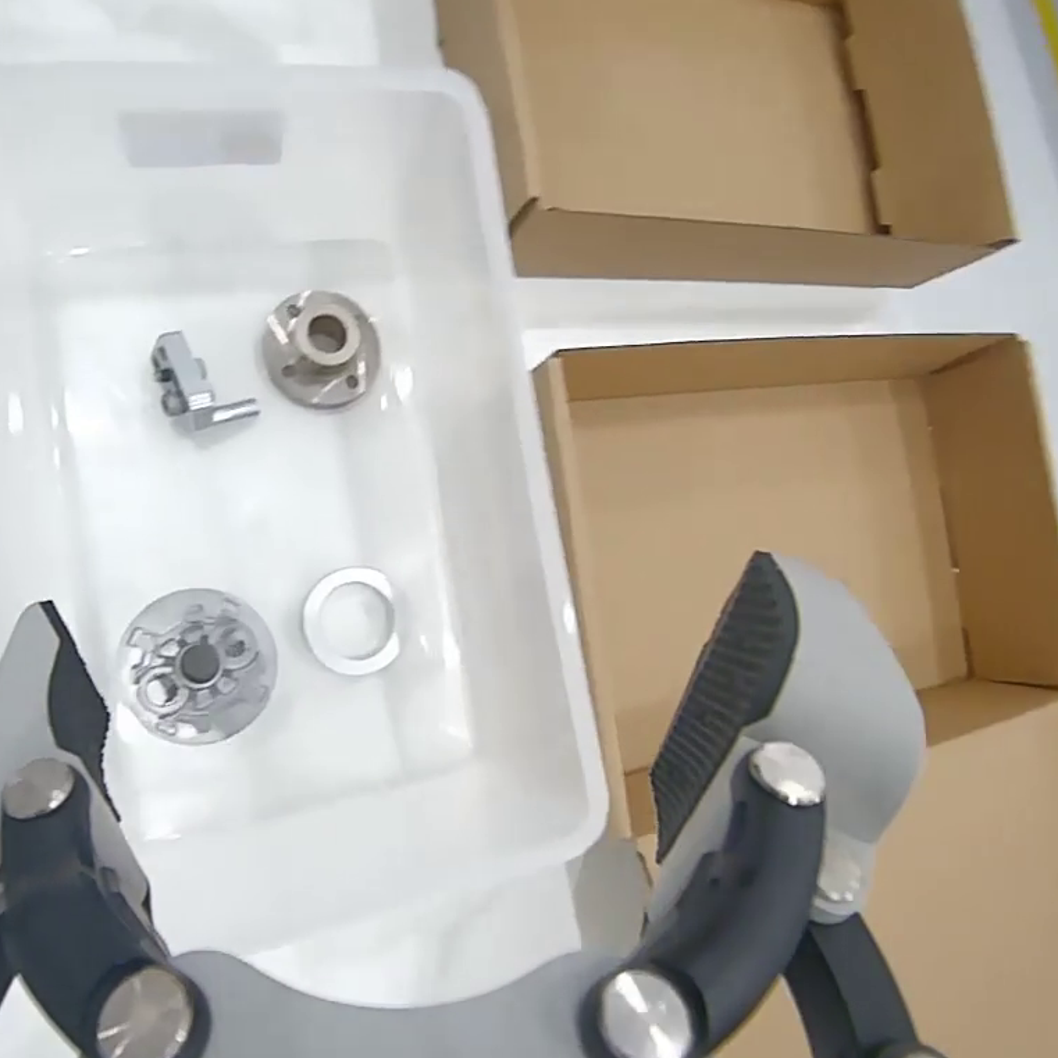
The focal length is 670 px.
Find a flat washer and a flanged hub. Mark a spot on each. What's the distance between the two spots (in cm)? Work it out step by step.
Flat washer: pixel (353, 620), depth ~ 31.8 cm
Flanged hub: pixel (314, 351), depth ~ 30.1 cm
Offset across the image ~ 12.5 cm
Depth offset = 31.8 - 30.1 = 1.7 cm
Distance = sqrt(offset across the image**2 + depth offset**2) = sqrt(12.5**2 + 1.7**2) = 12.6 cm
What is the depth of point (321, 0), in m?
0.336
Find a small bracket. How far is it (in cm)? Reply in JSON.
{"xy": [192, 388], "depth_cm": 28.7}
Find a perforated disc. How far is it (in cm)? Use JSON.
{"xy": [199, 665], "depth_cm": 24.9}
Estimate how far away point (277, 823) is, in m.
0.298
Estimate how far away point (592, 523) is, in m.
0.355
